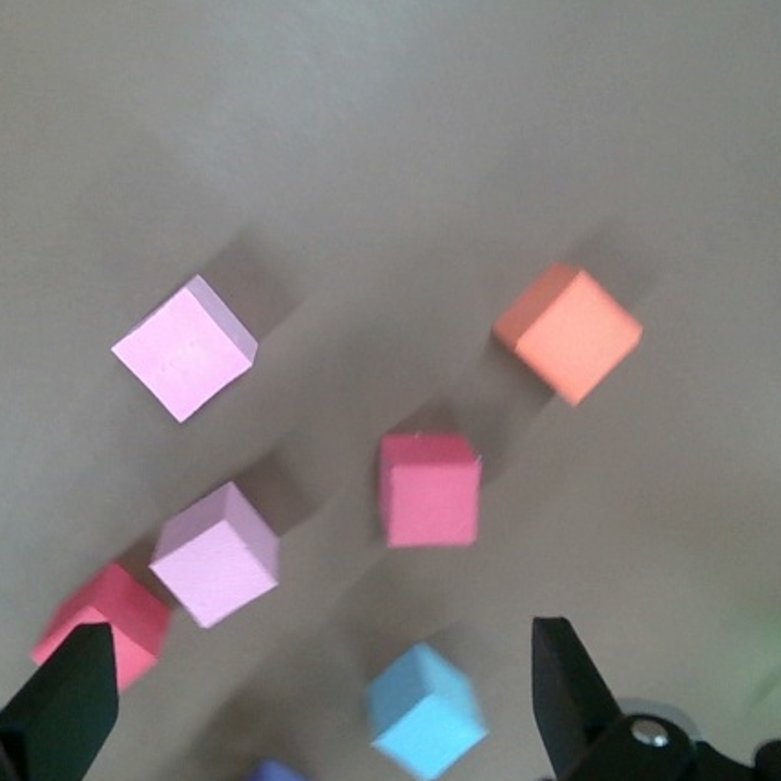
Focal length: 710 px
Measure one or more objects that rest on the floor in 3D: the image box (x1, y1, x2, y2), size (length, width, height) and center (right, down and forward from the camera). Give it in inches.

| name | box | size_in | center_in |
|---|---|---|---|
| orange cube | [495, 265, 642, 405] | [2.7, 2.6, 2.3] | [4.5, -1.7, 18.9] |
| pink cube | [151, 482, 279, 628] | [2.7, 2.6, 2.4] | [-4.7, 4.2, 19.5] |
| pink cube | [380, 434, 482, 547] | [2.5, 2.5, 2.4] | [0.9, 2.6, 19.7] |

